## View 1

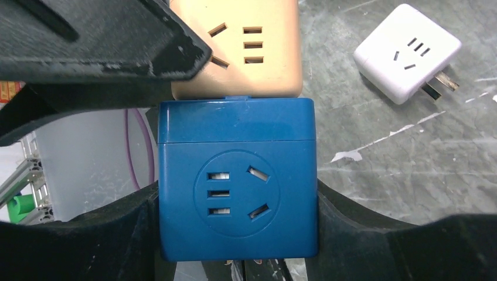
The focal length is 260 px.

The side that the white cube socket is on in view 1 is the right.
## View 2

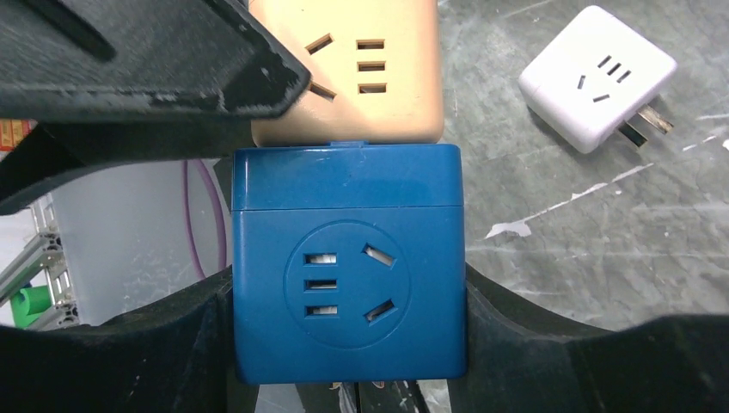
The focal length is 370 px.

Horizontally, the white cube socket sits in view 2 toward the right.
